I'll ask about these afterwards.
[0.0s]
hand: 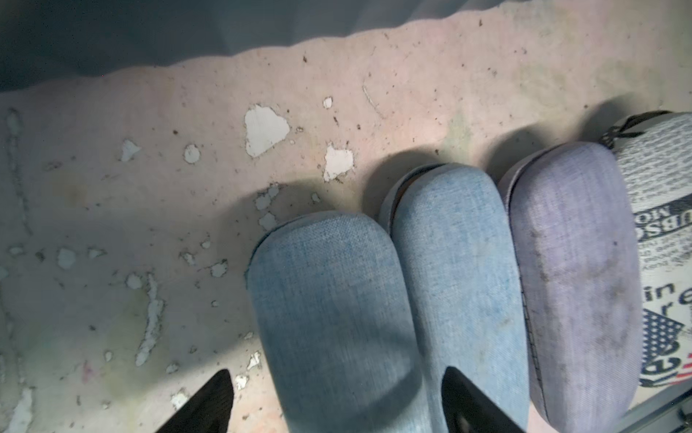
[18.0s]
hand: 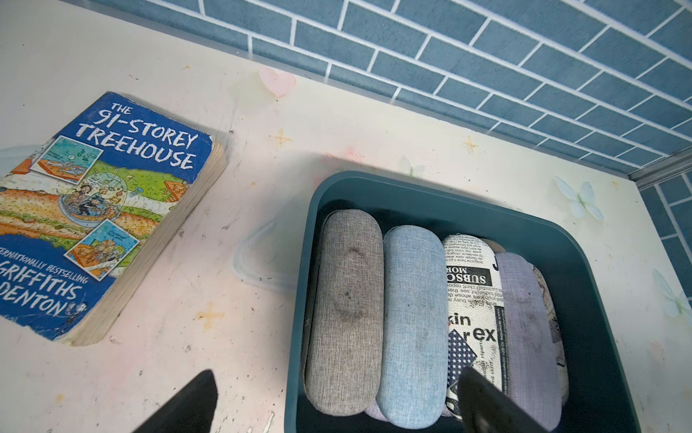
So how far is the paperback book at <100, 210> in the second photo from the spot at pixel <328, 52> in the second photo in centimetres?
34.9
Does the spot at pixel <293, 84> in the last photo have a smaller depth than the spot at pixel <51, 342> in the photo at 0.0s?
nope
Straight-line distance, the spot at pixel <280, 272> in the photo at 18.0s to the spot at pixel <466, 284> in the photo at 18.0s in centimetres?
18.6
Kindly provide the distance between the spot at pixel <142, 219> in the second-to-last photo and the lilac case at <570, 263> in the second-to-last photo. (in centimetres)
18.8
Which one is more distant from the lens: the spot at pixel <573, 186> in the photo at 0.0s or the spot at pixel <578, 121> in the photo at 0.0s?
spot at pixel <578, 121> in the photo at 0.0s
